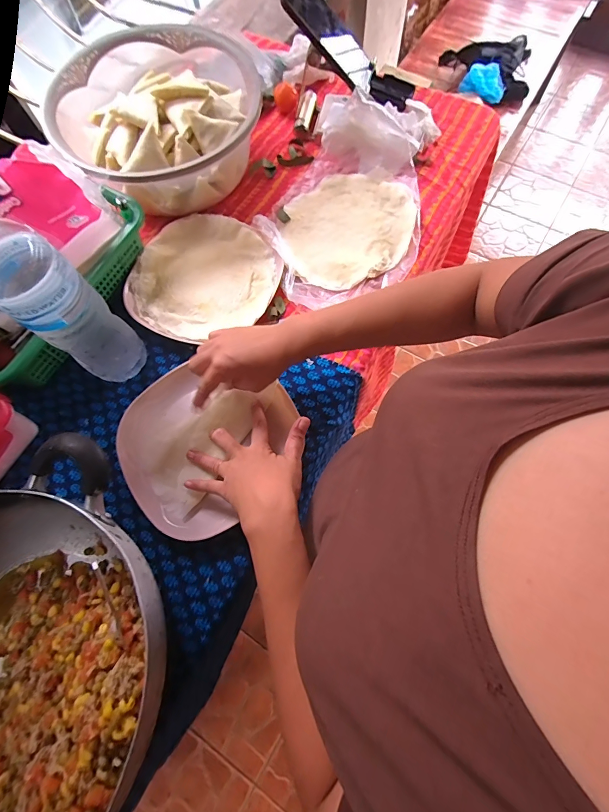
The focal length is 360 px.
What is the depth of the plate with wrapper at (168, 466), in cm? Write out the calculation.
Edges: (276, 381), (176, 540)
True size ≈ 23.5 cm
Size in pixels = √((276 − 176)² + (540 − 381)²) = 188 px
Distance from the camera = focal length × true size / size in pixels = 360 × 23.5 / 188 = 45.0 cm
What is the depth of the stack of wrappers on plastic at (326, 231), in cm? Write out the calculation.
Edges: (252, 223), (420, 223)
True size ≈ 26.1 cm
Size in pixels = 420 − 252 = 168 px
Distance from the camera = focal length × true size / size in pixels = 360 × 26.1 / 168 = 55.9 cm
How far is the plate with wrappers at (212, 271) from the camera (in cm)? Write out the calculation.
Edges: (127, 278), (281, 278)
True size ≈ 22.8 cm
Size in pixels = 281 − 127 = 154 px
Distance from the camera = focal length × true size / size in pixels = 360 × 22.8 / 154 = 53.3 cm
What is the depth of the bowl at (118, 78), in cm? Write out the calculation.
Edges: (41, 113), (259, 113)
True size ≈ 34.5 cm
Size in pixels = 259 − 41 = 218 px
Distance from the camera = focal length × true size / size in pixels = 360 × 34.5 / 218 = 57.0 cm
